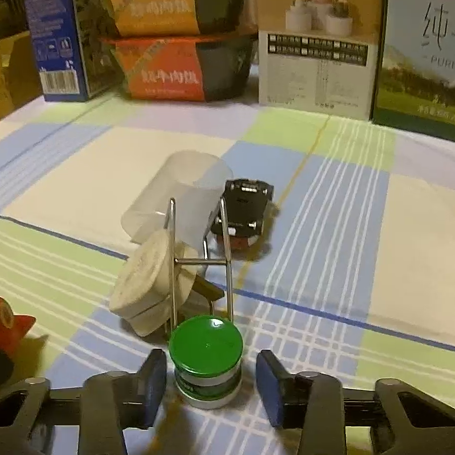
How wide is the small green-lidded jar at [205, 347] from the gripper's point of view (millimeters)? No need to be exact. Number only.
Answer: 26
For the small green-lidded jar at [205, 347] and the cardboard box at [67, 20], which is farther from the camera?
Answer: cardboard box
